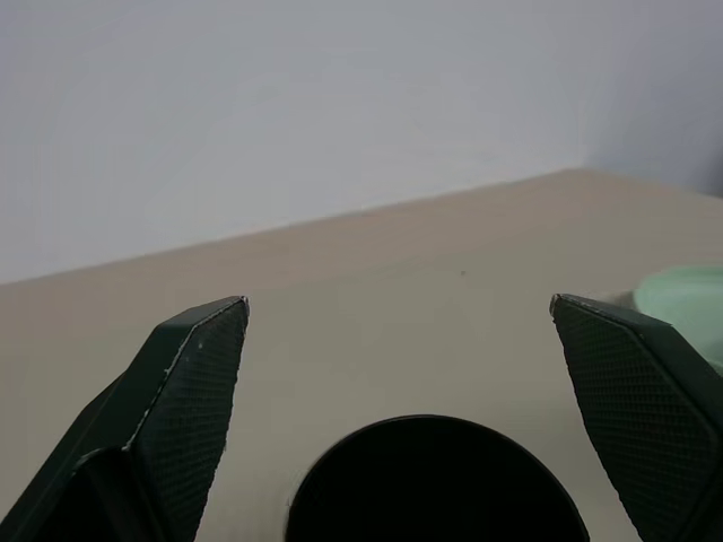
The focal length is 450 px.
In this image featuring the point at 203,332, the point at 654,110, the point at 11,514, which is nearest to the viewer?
the point at 11,514

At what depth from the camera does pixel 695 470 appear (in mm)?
60

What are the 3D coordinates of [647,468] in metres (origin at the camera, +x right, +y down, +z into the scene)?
(0.046, 0.031, 0.070)

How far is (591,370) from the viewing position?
87 millimetres

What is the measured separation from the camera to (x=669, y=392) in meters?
0.065

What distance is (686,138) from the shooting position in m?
0.926

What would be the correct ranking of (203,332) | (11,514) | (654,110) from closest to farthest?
(11,514) < (203,332) < (654,110)

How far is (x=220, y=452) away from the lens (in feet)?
0.281

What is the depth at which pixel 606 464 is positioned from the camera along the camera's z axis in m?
0.083

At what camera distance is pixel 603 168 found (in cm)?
90.2

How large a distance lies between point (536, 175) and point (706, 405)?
34.42 inches

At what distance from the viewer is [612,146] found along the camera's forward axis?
88.2cm

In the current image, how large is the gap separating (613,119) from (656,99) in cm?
10.1

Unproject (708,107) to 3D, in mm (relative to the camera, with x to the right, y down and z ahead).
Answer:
(721, -344, 909)

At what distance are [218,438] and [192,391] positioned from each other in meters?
0.017

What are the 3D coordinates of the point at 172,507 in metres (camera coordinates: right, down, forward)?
(-0.028, 0.035, 0.065)

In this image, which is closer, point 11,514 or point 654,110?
point 11,514

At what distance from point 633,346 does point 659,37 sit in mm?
1012

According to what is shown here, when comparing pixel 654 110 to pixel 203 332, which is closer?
pixel 203 332

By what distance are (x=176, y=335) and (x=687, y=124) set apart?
114.4 centimetres

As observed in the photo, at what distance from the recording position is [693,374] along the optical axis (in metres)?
0.065
